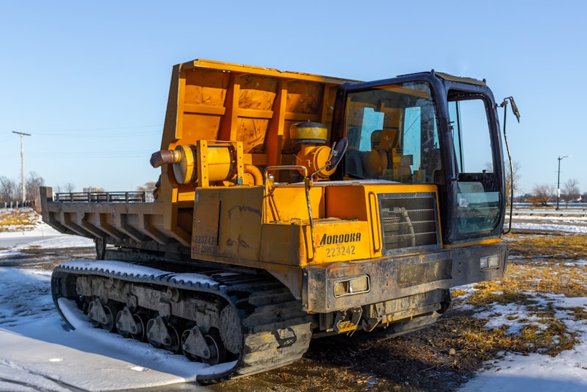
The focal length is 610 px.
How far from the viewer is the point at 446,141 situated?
5.88 meters

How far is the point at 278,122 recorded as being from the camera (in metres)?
6.85

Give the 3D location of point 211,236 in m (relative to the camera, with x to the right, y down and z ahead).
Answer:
(-0.77, 0.38, 5.68)

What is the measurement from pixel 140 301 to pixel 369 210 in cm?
307

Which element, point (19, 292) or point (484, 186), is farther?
point (19, 292)

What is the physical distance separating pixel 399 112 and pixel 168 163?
242 cm

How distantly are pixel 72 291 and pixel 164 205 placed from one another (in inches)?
121

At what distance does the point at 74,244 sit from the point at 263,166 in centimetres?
1637

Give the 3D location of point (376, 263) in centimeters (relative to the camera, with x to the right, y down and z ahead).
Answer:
(68, 55, 504)

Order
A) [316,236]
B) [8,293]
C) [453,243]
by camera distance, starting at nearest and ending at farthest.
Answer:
[316,236], [453,243], [8,293]

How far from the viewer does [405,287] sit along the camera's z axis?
17.4ft

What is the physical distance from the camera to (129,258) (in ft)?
26.2

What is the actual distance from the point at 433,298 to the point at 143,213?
320 centimetres

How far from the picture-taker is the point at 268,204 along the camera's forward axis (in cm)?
505

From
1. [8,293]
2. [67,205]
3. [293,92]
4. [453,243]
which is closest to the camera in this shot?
[453,243]

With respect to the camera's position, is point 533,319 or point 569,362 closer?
point 569,362

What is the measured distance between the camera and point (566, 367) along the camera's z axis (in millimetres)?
5463

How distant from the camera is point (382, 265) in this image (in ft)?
16.7

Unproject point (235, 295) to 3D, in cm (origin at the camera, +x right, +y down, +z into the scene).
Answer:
(-49, 85, 519)

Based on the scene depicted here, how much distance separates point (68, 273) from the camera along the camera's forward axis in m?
8.38

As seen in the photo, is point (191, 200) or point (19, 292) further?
point (19, 292)

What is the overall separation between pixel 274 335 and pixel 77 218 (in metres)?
4.01

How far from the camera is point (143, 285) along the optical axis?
6.71m
